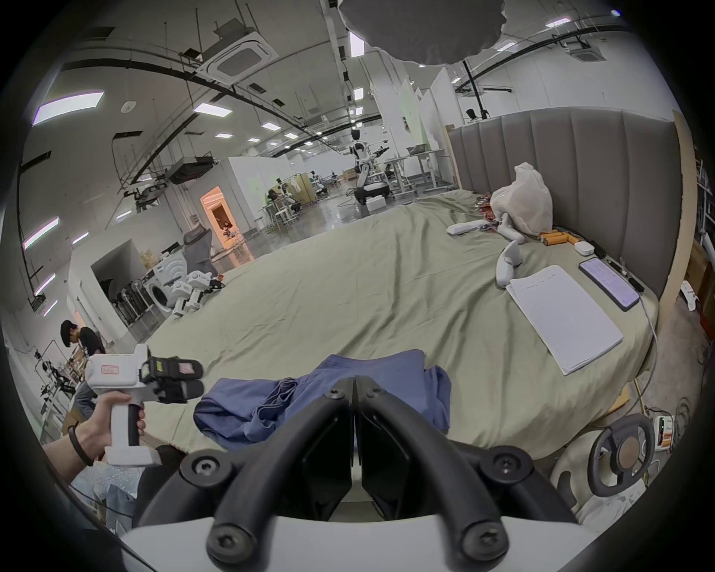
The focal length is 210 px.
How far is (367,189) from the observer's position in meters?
3.834

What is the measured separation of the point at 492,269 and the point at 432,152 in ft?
11.983

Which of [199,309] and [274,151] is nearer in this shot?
[199,309]

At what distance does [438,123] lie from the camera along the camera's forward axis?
8.654ft

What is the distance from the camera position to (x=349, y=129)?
19.434 feet

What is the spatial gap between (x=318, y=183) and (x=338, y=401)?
7.647m

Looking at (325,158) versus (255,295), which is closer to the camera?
(255,295)

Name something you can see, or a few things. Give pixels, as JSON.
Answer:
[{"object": "blue shirt", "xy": [304, 393]}, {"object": "phone", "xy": [609, 283]}, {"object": "grey headboard", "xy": [573, 162]}]

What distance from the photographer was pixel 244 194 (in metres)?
5.931

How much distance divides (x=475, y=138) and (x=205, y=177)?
324.66 inches

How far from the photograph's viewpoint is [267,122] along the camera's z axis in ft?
17.514

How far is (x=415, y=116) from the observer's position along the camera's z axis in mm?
2938

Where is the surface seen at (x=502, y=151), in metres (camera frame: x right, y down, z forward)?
(0.532, -0.496, 0.555)

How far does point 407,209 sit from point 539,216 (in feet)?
2.215

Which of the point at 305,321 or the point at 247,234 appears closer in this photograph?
the point at 305,321

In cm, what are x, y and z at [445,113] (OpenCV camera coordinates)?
(124.3, -245.8, 217.7)

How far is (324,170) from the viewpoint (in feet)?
21.787

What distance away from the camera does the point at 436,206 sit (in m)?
0.876
